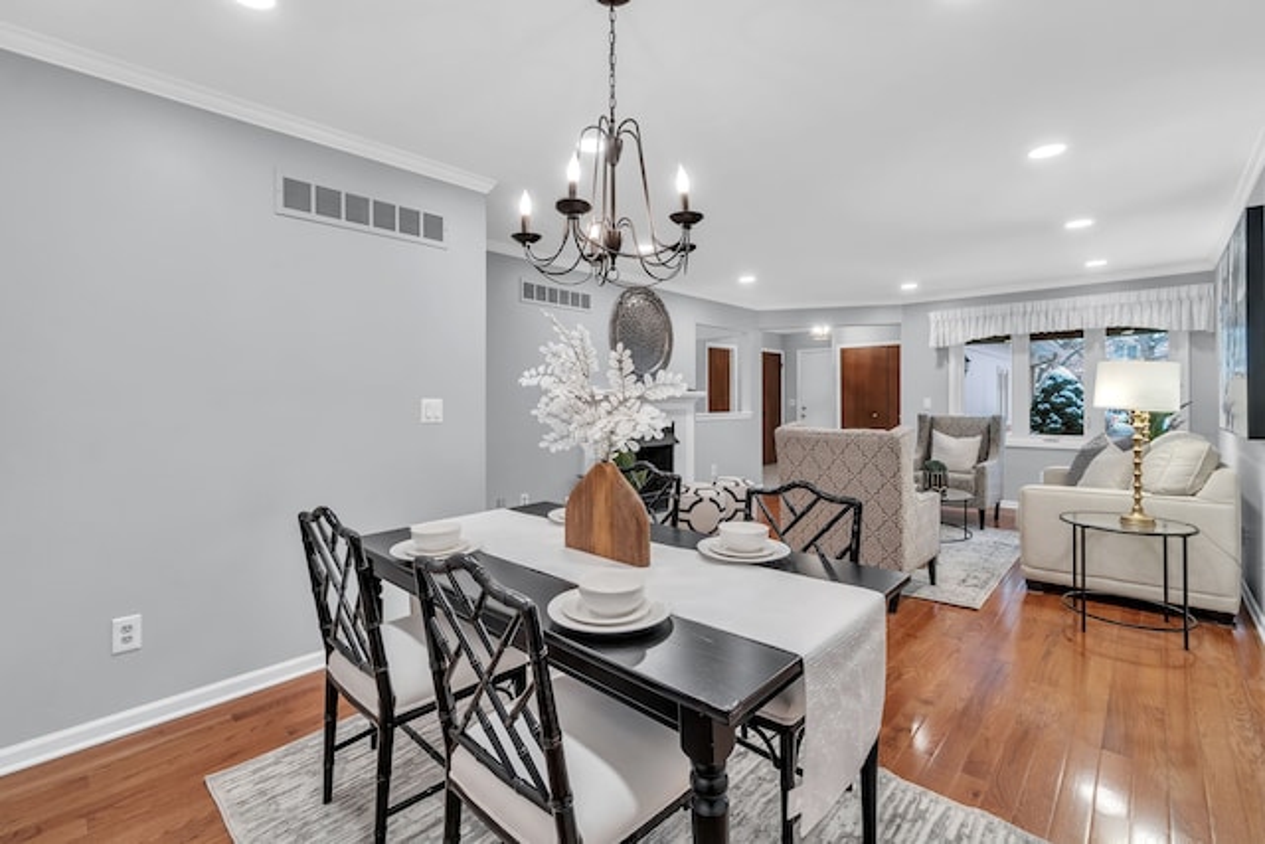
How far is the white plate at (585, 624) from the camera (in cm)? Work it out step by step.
Edge pixels: (546, 607), (663, 623)
Real span ≈ 25.2 cm
Apparent span = √((663 − 546)² + (623 − 607)²) = 118 px
Focal length ≈ 590 px
Depth = focal length × real span / apparent span = 590 × 25.2 / 118 = 126.0 cm
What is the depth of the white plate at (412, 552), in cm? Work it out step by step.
Edge pixels: (390, 548), (475, 550)
Real span ≈ 25.9 cm
Apparent span = √((475 − 390)² + (550 − 548)²) = 85 px
Depth = focal length × real span / apparent span = 590 × 25.9 / 85 = 179.8 cm
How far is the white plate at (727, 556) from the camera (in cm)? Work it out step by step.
Edge pixels: (696, 549), (791, 552)
Real span ≈ 28.4 cm
Apparent span = √((791 − 696)² + (552 − 549)²) = 95 px
Depth = focal length × real span / apparent span = 590 × 28.4 / 95 = 176.4 cm
